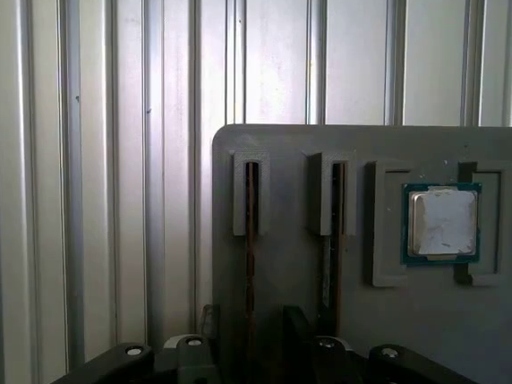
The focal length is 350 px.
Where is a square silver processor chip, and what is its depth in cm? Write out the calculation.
Location: (443, 212)
Endpoints: (443, 186), (443, 259)
Apparent size = 259 - 186 = 73 px
Physical size: about 3.3 cm
Distance = focal length * physical size / apparent size = 350 * 3.3 / 73 = 15.8 cm
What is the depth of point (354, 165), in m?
0.145
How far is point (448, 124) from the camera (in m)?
0.174
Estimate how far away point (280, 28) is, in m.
0.170
